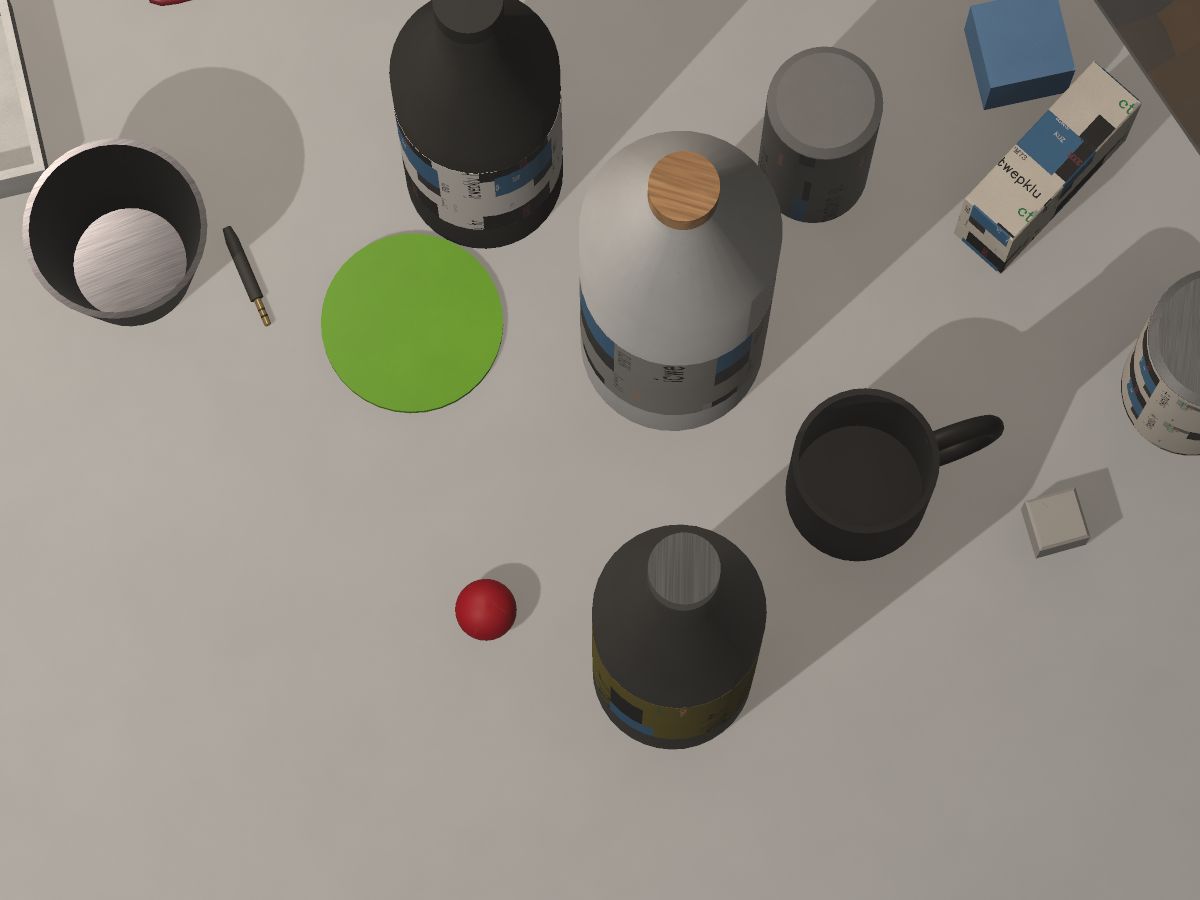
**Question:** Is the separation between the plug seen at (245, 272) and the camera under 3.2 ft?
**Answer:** No

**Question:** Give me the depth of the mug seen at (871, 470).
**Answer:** 7.4 ft

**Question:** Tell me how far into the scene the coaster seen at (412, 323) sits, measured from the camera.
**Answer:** 7.4 ft

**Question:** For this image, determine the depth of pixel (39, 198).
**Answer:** 7.2 ft

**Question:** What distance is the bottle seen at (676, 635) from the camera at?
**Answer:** 6.6 ft

